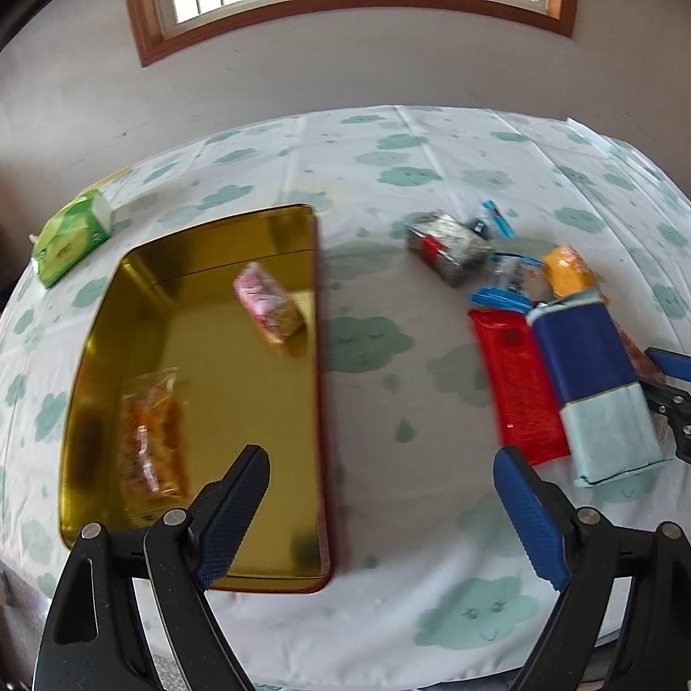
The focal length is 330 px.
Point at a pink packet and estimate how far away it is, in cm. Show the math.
Position in the image: (267, 300)
Endpoints: (251, 317), (284, 289)
Span in the image = sqrt((284 - 251)^2 + (317 - 289)^2) = 43 px
Physical span: about 2.7 cm
Distance = focal length * physical span / span in the image = 330 * 2.7 / 43 = 20.7 cm
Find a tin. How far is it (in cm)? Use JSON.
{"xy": [315, 372], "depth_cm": 14.6}
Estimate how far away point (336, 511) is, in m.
0.164
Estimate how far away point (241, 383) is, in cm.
20.3
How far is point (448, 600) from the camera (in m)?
0.138
